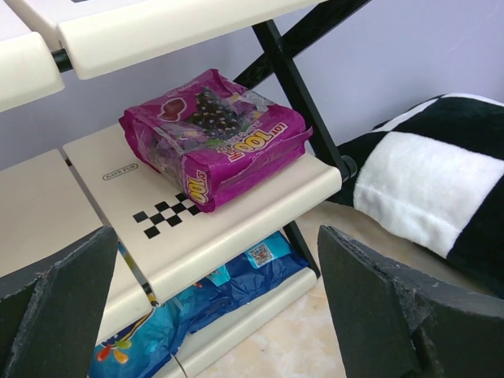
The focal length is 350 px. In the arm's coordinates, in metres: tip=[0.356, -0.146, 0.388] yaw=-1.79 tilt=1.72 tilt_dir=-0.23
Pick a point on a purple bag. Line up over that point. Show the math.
Purple bag: pixel (209, 133)
Going straight down, the gripper lands at: (228, 371)
Error right in the picture ≈ -0.011 m
Error up in the picture ≈ 0.203 m
Picture right, in the arm's axes = (cos(yaw), sin(yaw)) = (cos(-1.79), sin(-1.79)) = (-0.217, -0.976)
Picture up, in the arm's axes = (-sin(yaw), cos(yaw)) = (0.976, -0.217)
Move = error right × picture right + error up × picture up = -0.011 × (-0.217, -0.976) + 0.203 × (0.976, -0.217) = (0.201, -0.033) m
New position = tip + move = (0.356, -0.146) + (0.201, -0.033) = (0.557, -0.179) m
Length of the move = √(0.201² + (-0.033)²) = 0.204 m
Lined up before the move (within 0.02 m)? 0.204 ≥ 0.02, so no
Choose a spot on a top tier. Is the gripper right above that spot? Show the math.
Top tier: pixel (113, 31)
Going straight down, the gripper lands at: (228, 371)
Error right in the picture ≈ -0.042 m
Error up in the picture ≈ 0.066 m
Picture right, in the arm's axes = (cos(yaw), sin(yaw)) = (cos(-1.79), sin(-1.79)) = (-0.217, -0.976)
Picture up, in the arm's axes = (-sin(yaw), cos(yaw)) = (0.976, -0.217)
Move = error right × picture right + error up × picture up = -0.042 × (-0.217, -0.976) + 0.066 × (0.976, -0.217) = (0.074, 0.027) m
New position = tip + move = (0.356, -0.146) + (0.074, 0.027) = (0.430, -0.119) m
Length of the move = √(0.074² + 0.027²) = 0.079 m
Lined up (within 0.02 m)? 0.079 ≥ 0.02, so no
